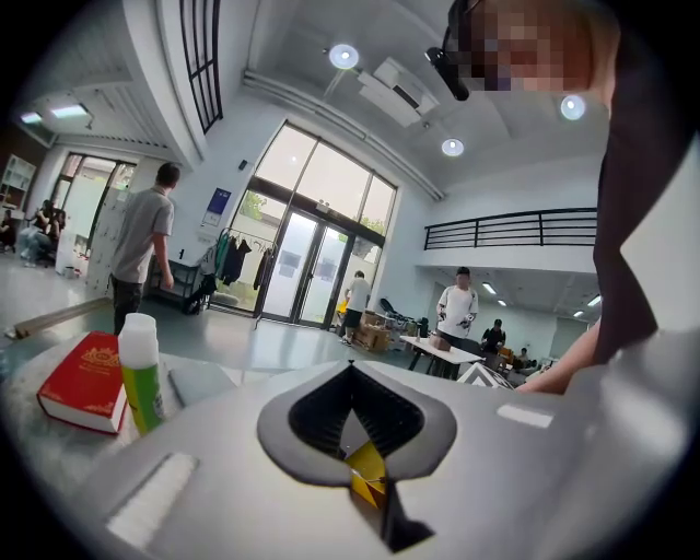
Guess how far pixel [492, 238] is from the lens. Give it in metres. about 3.007 m
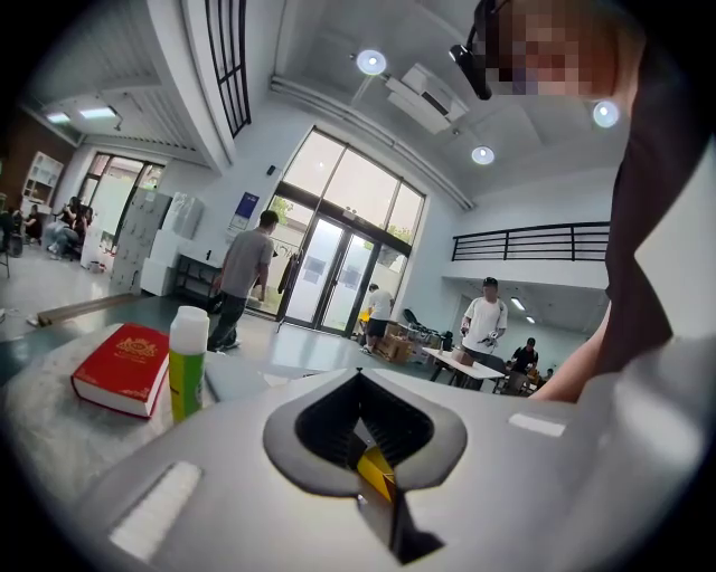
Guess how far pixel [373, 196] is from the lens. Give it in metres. about 3.818 m
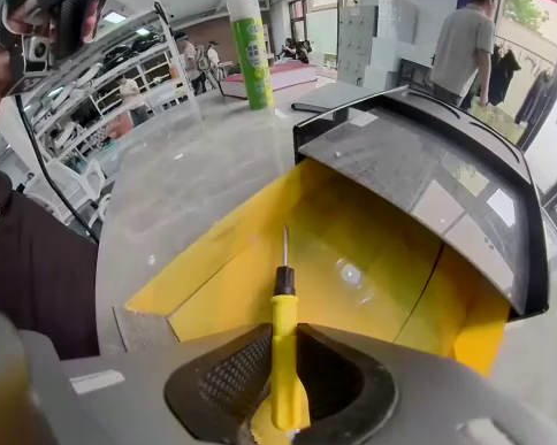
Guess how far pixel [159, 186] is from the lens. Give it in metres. about 0.240 m
